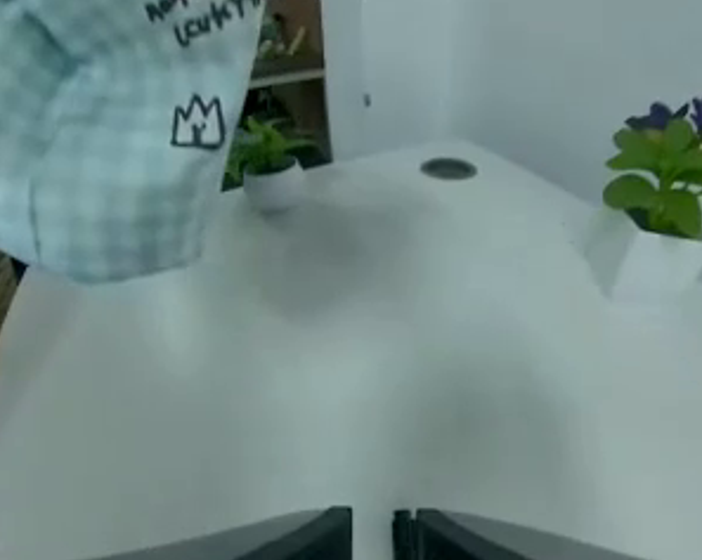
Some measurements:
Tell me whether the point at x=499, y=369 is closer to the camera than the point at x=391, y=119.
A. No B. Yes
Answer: B
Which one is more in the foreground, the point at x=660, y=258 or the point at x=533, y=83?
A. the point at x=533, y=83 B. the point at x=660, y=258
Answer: B
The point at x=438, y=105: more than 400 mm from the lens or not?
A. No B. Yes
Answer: B
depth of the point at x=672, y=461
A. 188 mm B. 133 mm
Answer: B
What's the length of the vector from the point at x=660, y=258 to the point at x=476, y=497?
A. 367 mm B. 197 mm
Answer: B
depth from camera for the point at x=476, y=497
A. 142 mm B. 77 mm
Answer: A
